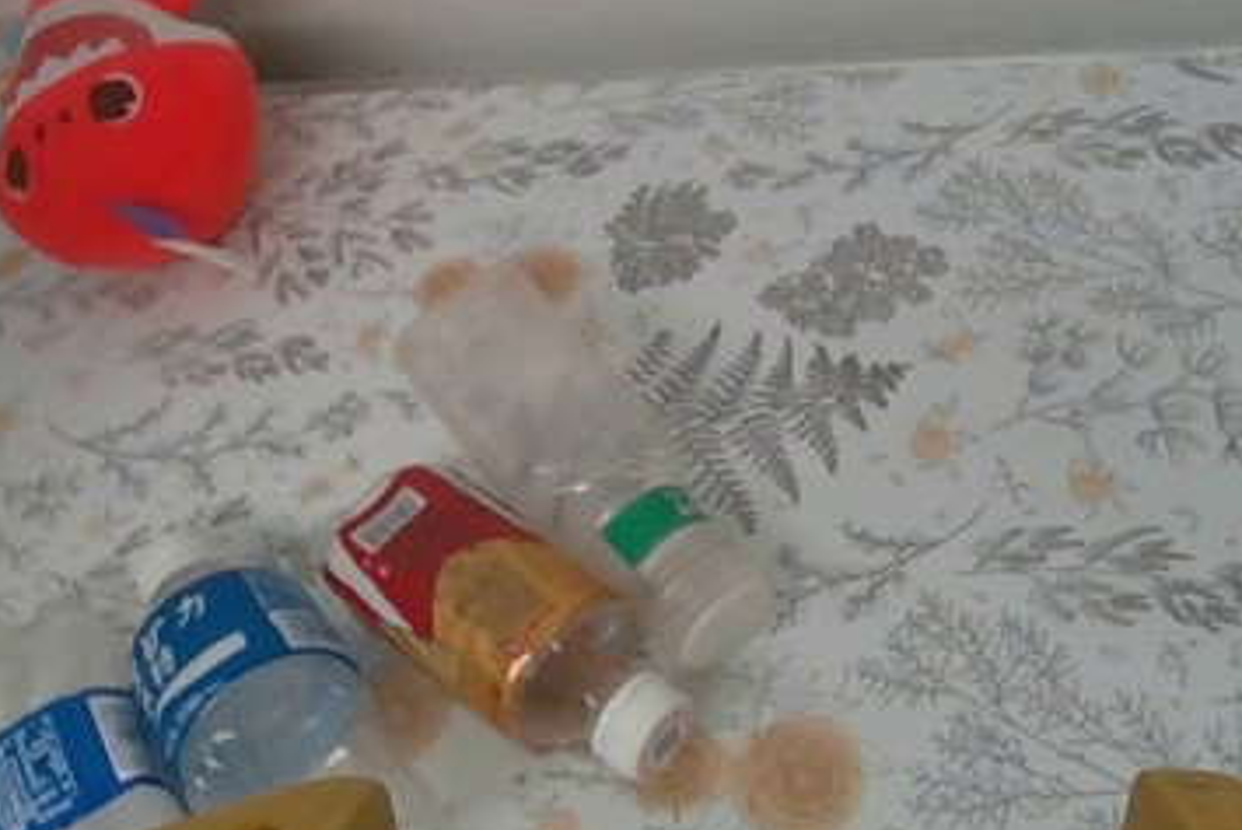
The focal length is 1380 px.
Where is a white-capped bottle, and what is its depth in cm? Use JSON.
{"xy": [544, 415], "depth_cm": 48.5}
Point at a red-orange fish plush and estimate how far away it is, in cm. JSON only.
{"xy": [131, 103], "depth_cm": 59.6}
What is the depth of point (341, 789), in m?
0.088
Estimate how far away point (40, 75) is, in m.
0.607
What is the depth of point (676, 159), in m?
0.621
